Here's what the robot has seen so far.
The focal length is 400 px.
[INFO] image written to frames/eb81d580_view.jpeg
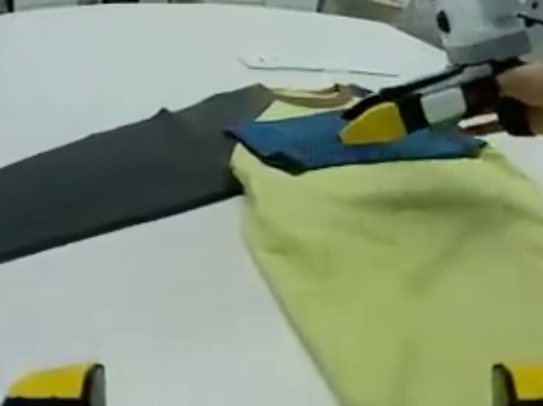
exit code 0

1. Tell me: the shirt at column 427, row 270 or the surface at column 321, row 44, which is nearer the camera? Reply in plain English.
The shirt at column 427, row 270 is closest.
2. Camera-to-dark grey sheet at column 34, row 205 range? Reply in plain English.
247 mm or so.
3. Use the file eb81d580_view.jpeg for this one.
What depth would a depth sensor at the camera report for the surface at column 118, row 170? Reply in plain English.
Around 293 mm.
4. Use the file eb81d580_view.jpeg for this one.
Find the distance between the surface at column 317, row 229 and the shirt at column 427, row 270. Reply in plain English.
The distance is about 83 mm.
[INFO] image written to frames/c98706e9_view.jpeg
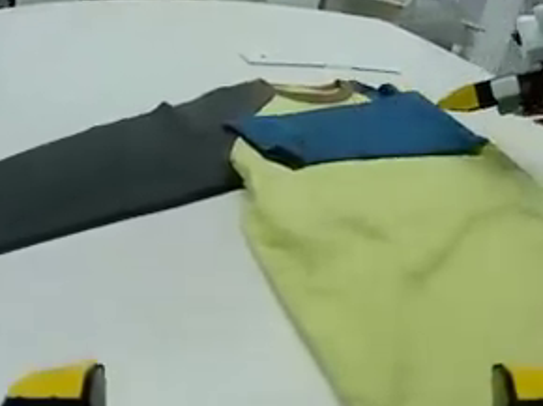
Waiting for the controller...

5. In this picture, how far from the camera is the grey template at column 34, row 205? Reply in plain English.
Its depth is about 241 mm.
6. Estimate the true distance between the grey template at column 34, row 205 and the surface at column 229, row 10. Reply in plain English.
~802 mm
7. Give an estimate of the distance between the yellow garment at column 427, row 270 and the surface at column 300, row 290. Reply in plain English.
Around 93 mm, point to point.
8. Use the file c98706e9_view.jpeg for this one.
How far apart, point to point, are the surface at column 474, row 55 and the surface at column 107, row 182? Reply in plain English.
I'd say 4341 mm.
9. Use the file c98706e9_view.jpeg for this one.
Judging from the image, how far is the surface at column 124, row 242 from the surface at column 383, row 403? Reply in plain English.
Best guess: 181 mm.
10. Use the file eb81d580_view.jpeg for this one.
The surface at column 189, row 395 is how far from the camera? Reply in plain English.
174 mm, roughly.
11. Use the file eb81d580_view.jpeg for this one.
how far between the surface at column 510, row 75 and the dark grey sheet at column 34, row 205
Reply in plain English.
About 378 mm.
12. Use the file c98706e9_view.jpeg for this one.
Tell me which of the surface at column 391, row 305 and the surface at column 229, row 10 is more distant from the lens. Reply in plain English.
It would be the surface at column 229, row 10.
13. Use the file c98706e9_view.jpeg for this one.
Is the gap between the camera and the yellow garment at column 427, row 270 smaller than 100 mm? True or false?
False
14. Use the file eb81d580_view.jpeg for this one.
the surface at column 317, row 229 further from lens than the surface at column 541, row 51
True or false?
False
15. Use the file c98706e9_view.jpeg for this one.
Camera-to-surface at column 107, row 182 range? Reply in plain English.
Its depth is about 272 mm.
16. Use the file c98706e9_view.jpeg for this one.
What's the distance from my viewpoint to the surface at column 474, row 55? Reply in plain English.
About 3617 mm.
